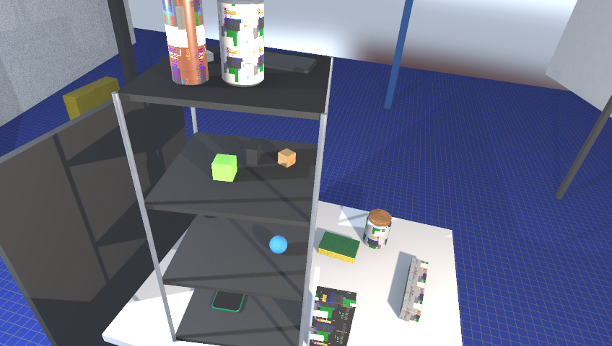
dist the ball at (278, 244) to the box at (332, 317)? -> 7.6 in.
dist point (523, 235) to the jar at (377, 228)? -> 65.2 in.
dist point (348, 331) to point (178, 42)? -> 26.1 in.
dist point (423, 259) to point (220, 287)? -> 26.0 in.
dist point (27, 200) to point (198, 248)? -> 14.5 in.
